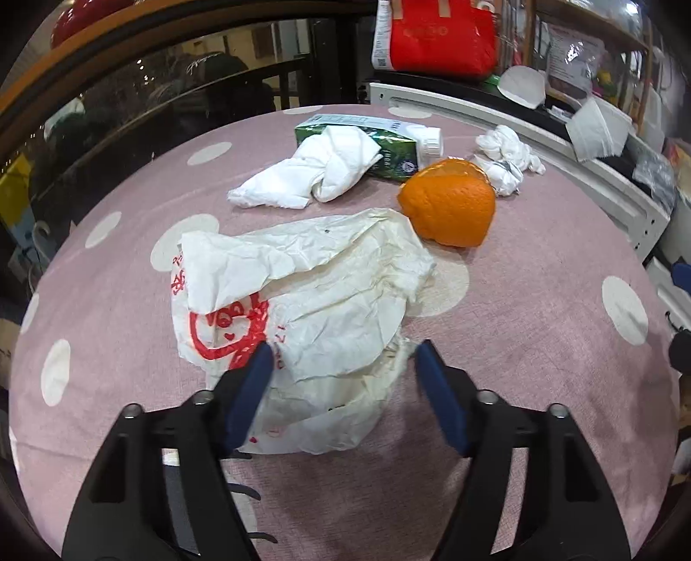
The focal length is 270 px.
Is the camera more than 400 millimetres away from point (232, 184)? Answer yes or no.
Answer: no
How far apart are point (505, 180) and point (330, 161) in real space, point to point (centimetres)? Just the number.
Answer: 15.0
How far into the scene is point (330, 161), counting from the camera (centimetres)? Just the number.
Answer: 18.6
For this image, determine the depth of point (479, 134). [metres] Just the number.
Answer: 0.308
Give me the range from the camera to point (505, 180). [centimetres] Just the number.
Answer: 19.1
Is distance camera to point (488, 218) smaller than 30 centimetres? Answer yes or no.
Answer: yes
